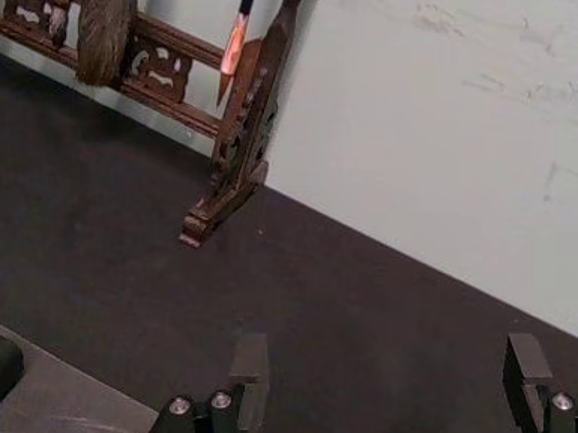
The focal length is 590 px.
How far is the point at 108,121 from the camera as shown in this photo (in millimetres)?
465

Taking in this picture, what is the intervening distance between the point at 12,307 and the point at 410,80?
0.259 metres

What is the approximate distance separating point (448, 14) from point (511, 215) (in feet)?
0.461

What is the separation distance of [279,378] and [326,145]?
178mm

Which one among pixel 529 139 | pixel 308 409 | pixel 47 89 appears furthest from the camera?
pixel 47 89

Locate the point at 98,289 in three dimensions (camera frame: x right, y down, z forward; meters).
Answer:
(-0.098, 0.037, 0.324)

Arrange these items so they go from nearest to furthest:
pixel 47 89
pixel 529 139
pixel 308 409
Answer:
1. pixel 308 409
2. pixel 529 139
3. pixel 47 89

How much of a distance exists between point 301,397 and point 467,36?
231mm

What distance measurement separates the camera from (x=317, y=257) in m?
0.399

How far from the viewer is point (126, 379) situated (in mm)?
284

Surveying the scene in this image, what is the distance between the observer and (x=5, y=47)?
49.8 cm

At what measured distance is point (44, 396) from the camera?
26.7 centimetres

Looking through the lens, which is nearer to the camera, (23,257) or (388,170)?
(23,257)

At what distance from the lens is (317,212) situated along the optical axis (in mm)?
446

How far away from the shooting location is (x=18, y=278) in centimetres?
31.6

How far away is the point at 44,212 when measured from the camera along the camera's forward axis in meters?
0.361

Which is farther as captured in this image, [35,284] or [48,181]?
[48,181]

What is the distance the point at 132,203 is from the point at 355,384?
181 millimetres

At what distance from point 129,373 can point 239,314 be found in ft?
0.227

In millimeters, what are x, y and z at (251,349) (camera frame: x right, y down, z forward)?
(-9, 34, 159)

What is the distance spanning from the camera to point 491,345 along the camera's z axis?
0.371 m

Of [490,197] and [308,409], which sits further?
[490,197]

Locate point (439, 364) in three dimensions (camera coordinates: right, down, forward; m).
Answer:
(0.088, 0.086, 0.344)
